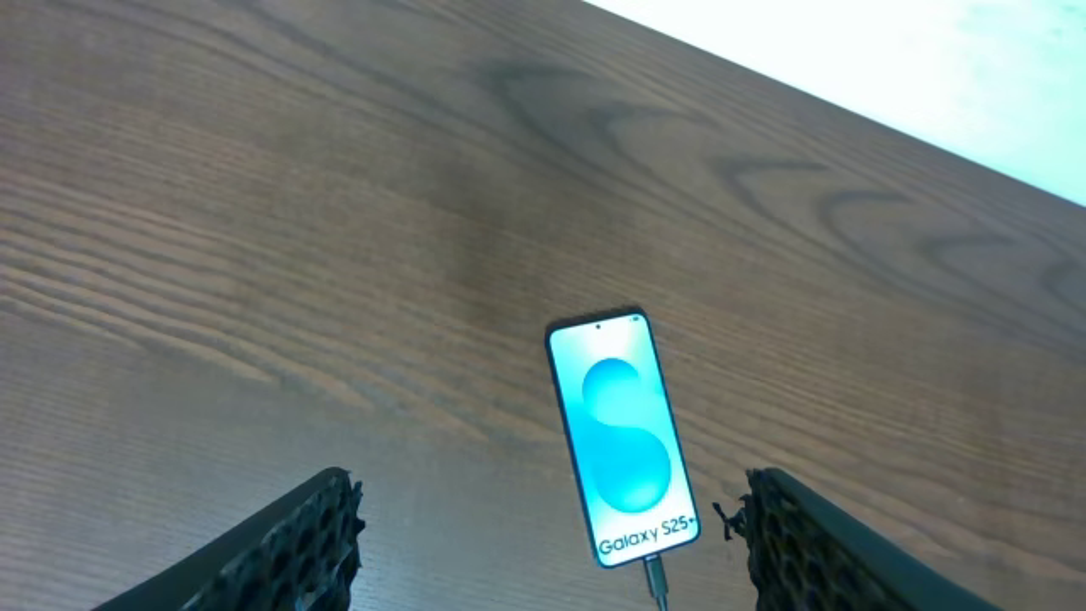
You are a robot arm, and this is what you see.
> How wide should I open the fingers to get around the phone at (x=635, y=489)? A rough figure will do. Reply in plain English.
It's about 7 cm across.
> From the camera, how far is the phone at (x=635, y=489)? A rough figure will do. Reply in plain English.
That's 36 cm.
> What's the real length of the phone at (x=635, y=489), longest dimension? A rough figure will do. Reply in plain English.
Around 16 cm, longest side.
